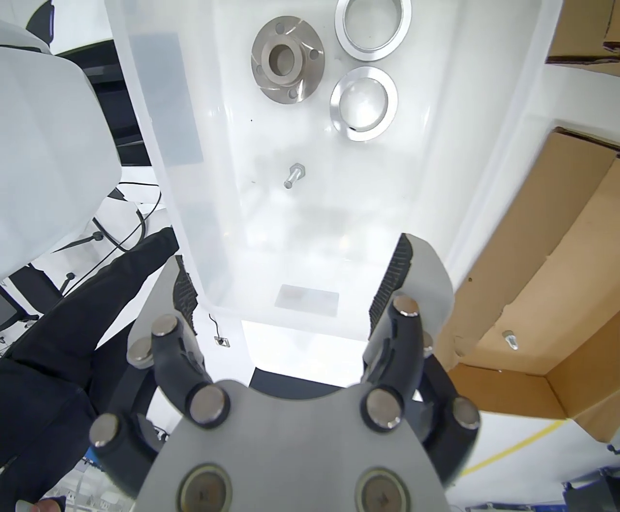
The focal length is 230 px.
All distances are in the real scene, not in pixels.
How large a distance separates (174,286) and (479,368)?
0.429 meters

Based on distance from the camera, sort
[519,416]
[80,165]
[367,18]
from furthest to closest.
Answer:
[519,416]
[80,165]
[367,18]

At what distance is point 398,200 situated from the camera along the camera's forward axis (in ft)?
0.718

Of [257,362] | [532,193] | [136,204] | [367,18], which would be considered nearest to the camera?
[367,18]

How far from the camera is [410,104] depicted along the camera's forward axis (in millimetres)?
172

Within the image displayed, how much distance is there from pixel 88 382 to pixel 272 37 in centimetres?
90.6

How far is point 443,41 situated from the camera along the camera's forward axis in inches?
5.74

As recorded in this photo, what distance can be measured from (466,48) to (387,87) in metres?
0.059

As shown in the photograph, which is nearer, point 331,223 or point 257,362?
point 331,223

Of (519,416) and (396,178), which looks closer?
(396,178)

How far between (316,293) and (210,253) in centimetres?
10.9

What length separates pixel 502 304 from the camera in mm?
189

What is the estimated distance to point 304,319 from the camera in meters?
0.210

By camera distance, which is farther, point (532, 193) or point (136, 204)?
point (136, 204)

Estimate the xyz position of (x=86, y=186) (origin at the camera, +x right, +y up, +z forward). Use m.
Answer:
(-0.214, 0.063, 0.228)

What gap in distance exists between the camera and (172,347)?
75 millimetres

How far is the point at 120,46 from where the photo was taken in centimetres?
10.6

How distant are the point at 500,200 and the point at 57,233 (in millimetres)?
417

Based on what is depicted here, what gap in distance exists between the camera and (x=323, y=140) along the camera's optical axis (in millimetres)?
201

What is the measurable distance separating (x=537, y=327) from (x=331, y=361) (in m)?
0.301

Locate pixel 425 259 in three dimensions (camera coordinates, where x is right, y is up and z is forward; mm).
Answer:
(54, -5, 96)

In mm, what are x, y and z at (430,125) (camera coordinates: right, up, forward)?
(106, 98, 178)

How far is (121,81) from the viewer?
570 mm
